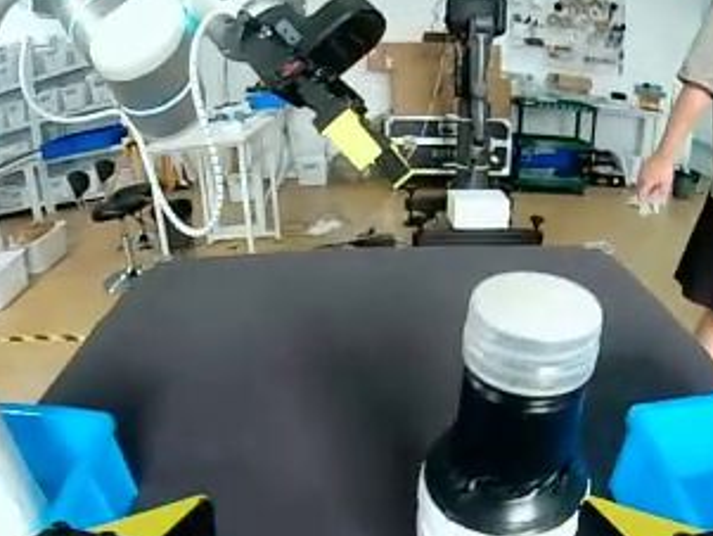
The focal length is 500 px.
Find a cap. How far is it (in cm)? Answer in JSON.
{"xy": [531, 333], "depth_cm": 12.8}
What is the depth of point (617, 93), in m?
4.095
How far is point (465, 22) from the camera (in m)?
2.136
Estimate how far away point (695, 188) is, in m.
3.931
